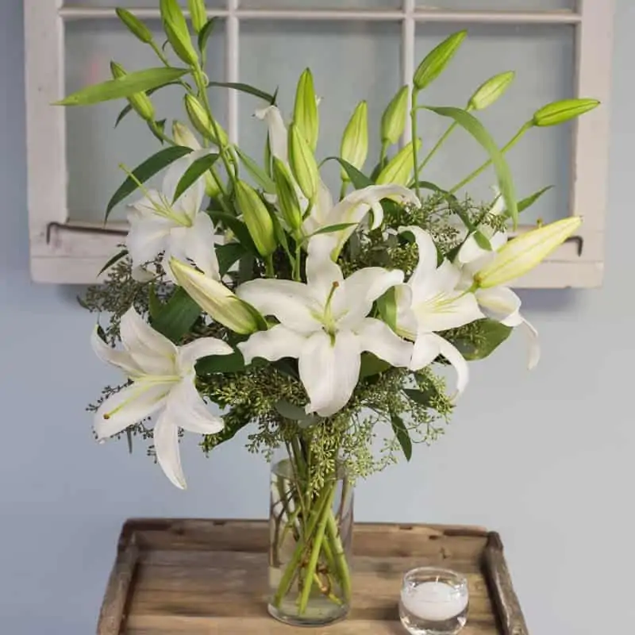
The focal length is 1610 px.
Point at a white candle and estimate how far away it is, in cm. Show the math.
Position in the image: (434, 601)
Opposite edges: (402, 599), (467, 603)
Size in pixels = sqrt((467 - 402)^2 + (603 - 599)^2) = 65 px
True size: about 7.8 cm
Distance = focal length * true size / size in pixels = 1610 * 7.8 / 65 = 193.2 cm
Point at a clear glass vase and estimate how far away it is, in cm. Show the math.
Position in the image: (309, 544)
Opposite edges: (298, 444), (313, 625)
Size in pixels = sqrt((313 - 298)^2 + (625 - 444)^2) = 182 px
True size: about 21.7 cm
Distance = focal length * true size / size in pixels = 1610 * 21.7 / 182 = 192.0 cm
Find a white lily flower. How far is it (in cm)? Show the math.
Position in the image: (156, 389)
Opposite edges: (132, 308), (185, 486)
Size in pixels = sqrt((185 - 132)^2 + (486 - 308)^2) = 186 px
True size: about 19.5 cm
Distance = focal length * true size / size in pixels = 1610 * 19.5 / 186 = 168.8 cm
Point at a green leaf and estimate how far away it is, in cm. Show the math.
Position in the image: (123, 86)
Opposite edges: (53, 105), (188, 70)
Size in pixels = sqrt((188 - 53)^2 + (105 - 70)^2) = 139 px
True size: about 14.4 cm
Distance = focal length * true size / size in pixels = 1610 * 14.4 / 139 = 166.8 cm
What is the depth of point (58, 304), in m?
2.344
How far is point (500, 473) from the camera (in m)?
2.411
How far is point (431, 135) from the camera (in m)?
2.266
